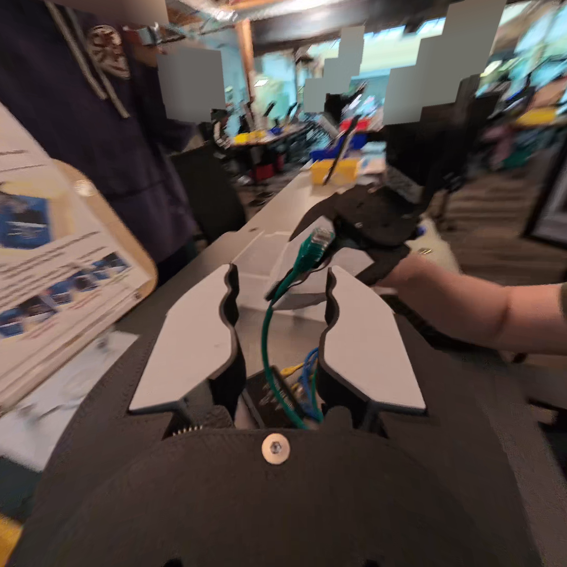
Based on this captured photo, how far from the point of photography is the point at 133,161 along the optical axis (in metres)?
0.546

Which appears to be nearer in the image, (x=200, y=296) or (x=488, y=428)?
(x=488, y=428)

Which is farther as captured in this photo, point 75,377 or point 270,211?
point 270,211

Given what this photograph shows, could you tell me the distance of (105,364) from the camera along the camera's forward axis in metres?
0.444

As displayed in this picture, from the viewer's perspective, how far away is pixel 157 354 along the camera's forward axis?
76 millimetres

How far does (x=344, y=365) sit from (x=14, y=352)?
0.377 meters

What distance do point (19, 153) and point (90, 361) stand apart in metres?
0.349

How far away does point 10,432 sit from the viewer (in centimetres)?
35.7

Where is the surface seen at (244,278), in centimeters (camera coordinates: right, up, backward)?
(-8.0, 0.9, -48.8)

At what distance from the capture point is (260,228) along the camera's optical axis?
3.360 ft

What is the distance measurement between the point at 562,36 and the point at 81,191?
7272 millimetres

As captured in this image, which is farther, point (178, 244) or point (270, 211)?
point (270, 211)

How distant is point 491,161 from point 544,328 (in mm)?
4827

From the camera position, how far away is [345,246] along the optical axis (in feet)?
0.730

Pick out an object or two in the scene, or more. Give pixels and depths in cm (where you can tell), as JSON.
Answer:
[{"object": "clear plastic bin", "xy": [260, 260]}, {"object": "black switch", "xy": [270, 395]}, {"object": "plug", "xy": [317, 242], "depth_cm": 13.9}, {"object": "cord", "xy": [267, 331]}, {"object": "dark hoodie", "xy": [92, 122], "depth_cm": 46.9}]

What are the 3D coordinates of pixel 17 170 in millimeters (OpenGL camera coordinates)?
(-336, 142, -300)

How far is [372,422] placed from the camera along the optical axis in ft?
0.206

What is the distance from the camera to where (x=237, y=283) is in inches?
4.82
